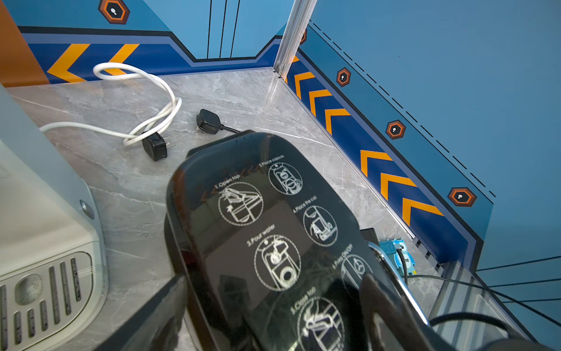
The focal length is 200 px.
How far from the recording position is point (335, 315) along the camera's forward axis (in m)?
0.089

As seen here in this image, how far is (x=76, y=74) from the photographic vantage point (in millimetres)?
394

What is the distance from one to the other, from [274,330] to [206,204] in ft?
0.193

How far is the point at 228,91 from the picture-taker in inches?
20.60

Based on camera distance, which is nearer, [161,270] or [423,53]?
[161,270]

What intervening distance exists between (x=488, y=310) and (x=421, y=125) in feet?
1.364

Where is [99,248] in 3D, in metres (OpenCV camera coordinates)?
(-0.220, 0.089, 0.246)

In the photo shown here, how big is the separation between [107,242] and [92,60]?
13.89 inches

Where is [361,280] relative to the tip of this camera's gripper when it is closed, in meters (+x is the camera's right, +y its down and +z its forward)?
(0.044, 0.001, 0.005)

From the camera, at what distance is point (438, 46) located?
0.395 meters

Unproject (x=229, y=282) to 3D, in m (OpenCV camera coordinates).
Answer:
(-0.019, 0.044, 0.083)

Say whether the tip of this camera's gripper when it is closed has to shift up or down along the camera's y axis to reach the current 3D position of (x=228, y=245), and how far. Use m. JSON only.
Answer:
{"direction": "up", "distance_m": 0.019}

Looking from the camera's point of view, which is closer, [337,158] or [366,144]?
[337,158]

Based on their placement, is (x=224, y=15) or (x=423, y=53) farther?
(x=224, y=15)

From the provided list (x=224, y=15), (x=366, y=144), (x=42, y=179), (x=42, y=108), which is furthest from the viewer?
(x=366, y=144)

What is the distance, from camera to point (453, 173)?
1.437 ft

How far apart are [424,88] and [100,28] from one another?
0.664 meters

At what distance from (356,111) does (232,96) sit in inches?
13.80

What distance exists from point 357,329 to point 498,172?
0.504 metres

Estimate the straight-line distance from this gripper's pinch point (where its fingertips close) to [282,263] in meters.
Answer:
0.012

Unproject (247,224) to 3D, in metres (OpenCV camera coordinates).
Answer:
(-0.013, 0.024, 0.096)

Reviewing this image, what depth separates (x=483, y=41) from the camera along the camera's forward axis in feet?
1.145

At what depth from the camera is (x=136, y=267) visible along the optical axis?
0.265 m

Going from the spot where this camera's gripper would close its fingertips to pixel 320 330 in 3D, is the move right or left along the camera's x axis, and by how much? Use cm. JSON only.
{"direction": "right", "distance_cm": 2.0}

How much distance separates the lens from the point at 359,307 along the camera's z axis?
9.5 centimetres

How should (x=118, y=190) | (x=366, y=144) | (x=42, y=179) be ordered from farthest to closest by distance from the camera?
(x=366, y=144) > (x=118, y=190) > (x=42, y=179)

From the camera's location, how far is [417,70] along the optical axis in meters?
0.431
